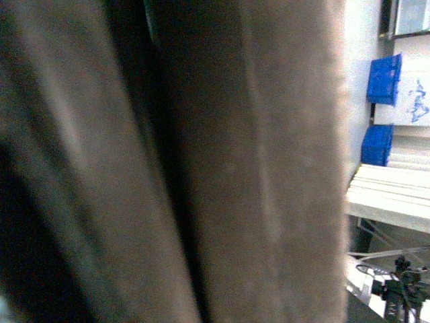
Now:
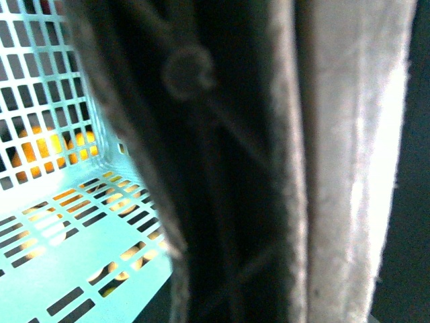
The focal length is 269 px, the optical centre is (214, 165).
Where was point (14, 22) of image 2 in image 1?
out of view
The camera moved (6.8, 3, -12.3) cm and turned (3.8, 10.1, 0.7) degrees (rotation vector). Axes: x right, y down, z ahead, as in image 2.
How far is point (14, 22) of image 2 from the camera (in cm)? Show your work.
Same point in image 1: out of view, so can't triangulate
Depth by eye ≈ 22.8 cm
